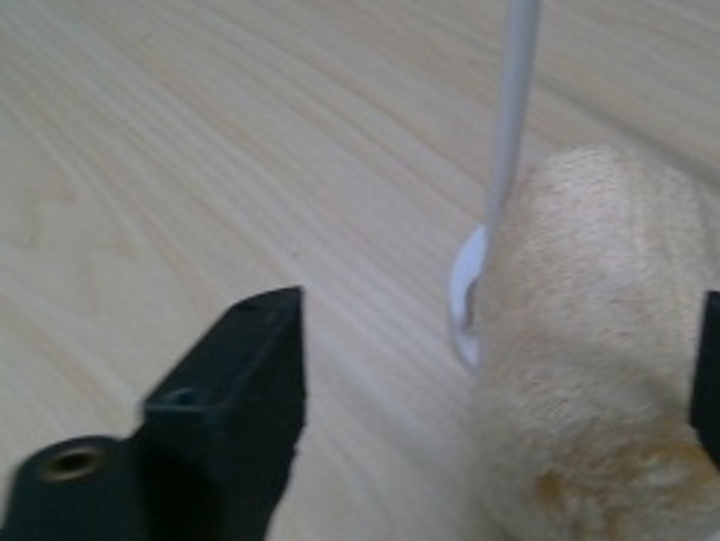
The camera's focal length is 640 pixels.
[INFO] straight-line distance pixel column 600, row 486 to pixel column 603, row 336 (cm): 3.2
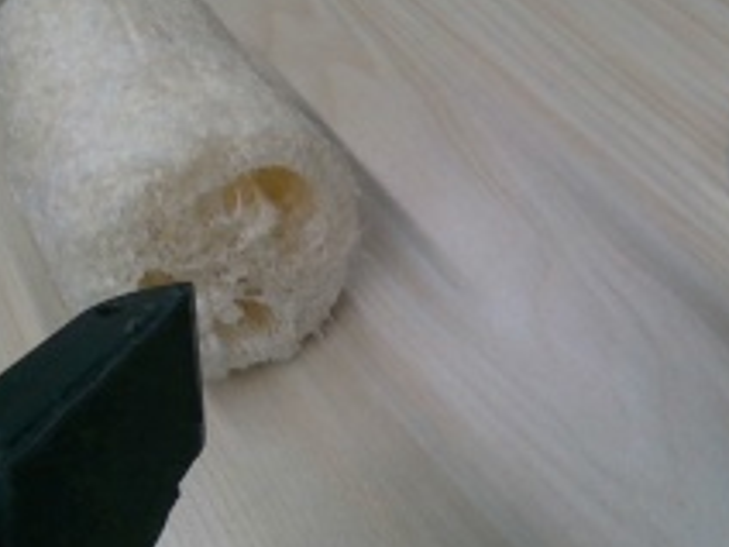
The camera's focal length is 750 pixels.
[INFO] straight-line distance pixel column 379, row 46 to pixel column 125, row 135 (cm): 11.7
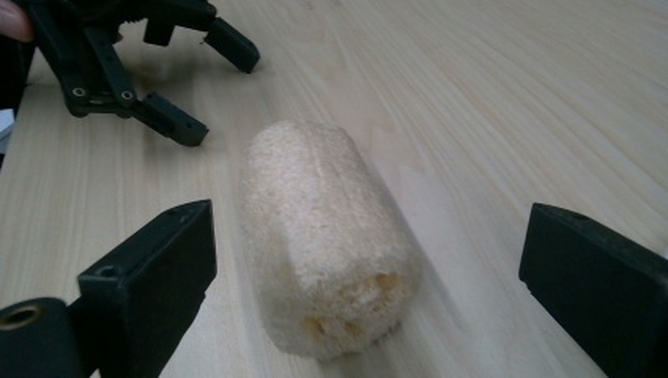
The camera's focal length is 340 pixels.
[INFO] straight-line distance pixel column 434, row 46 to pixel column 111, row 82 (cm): 22.8
